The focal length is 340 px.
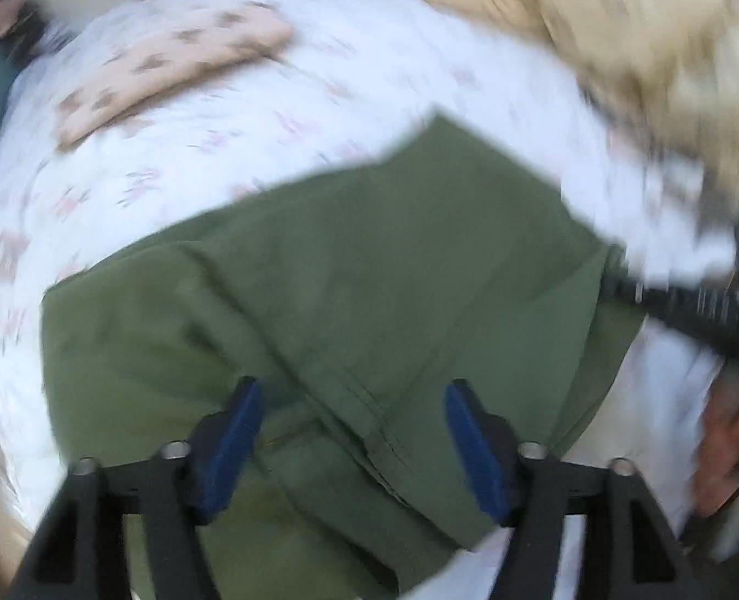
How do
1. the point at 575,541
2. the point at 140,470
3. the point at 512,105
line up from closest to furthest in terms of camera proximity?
the point at 140,470 → the point at 575,541 → the point at 512,105

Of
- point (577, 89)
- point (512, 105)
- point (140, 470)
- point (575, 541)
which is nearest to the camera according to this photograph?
point (140, 470)

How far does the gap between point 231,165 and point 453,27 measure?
0.50 m

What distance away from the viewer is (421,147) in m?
0.26

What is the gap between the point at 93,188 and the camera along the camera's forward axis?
0.821 feet

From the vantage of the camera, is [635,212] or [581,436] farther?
[635,212]

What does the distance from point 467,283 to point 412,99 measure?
25.3 cm

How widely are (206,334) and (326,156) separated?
202 mm

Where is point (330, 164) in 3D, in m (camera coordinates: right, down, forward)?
(-0.035, -0.125, 0.292)

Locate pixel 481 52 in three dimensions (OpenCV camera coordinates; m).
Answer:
(0.188, -0.402, 0.420)

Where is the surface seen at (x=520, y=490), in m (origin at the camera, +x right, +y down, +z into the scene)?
(0.034, 0.042, 0.061)

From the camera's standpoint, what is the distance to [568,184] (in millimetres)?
313

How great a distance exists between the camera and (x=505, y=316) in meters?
0.20

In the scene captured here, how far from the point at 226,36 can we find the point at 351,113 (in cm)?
21.9

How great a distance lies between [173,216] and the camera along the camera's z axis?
0.25 metres

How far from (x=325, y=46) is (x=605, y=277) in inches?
17.34

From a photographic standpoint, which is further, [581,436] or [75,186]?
[75,186]

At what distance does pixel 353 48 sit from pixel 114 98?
1.066 feet

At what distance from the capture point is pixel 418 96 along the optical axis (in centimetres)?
34.2

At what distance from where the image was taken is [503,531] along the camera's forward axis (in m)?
0.18

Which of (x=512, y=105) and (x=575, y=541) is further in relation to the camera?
(x=512, y=105)

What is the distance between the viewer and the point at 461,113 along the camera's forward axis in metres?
0.34

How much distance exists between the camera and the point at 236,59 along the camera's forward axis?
32.5 cm
